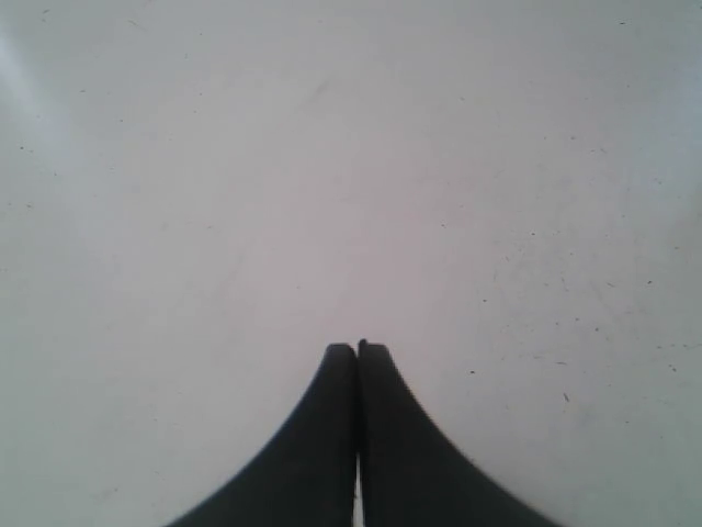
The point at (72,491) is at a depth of 21.6 cm.
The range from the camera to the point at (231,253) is 30.1 cm.
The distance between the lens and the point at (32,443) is 23.1 cm.
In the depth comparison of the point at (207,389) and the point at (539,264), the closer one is the point at (207,389).
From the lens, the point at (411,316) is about 26.5 cm away.
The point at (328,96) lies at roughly 41.1 cm from the camera.
